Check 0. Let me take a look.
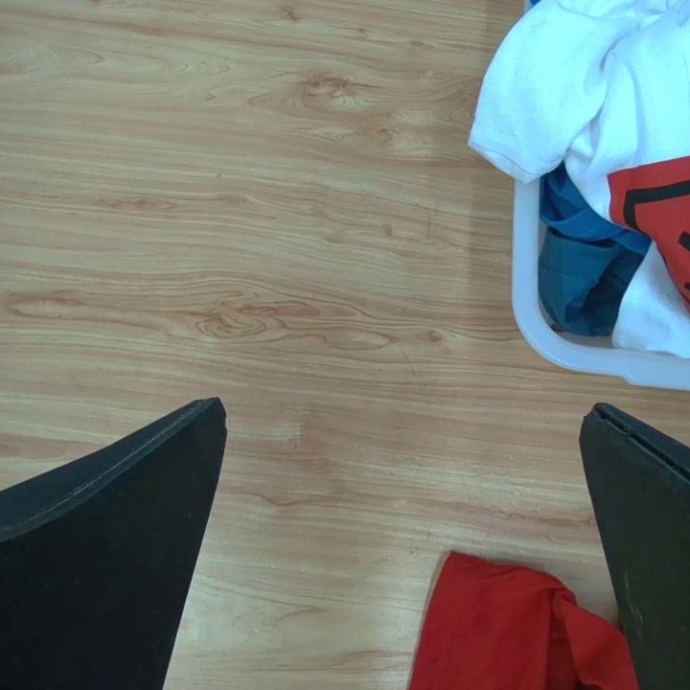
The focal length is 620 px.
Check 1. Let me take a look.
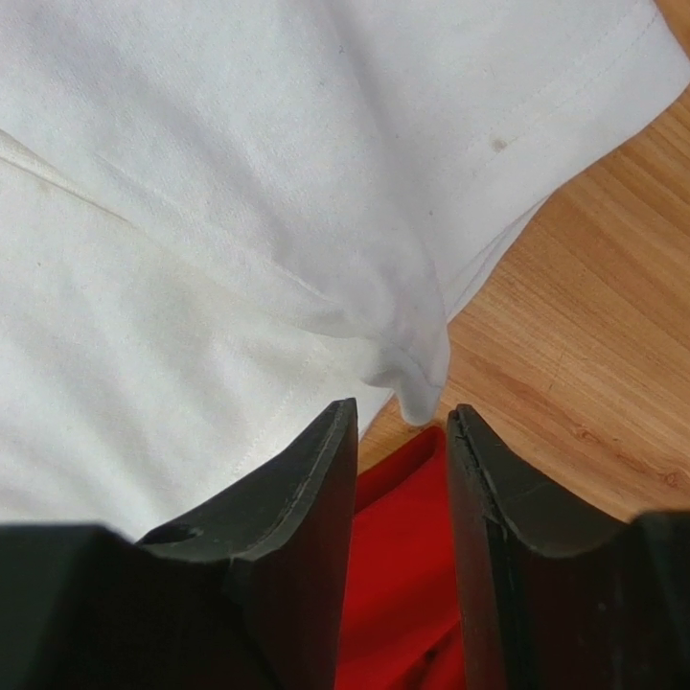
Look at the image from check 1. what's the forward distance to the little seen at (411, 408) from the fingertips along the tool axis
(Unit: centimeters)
2.1 centimetres.

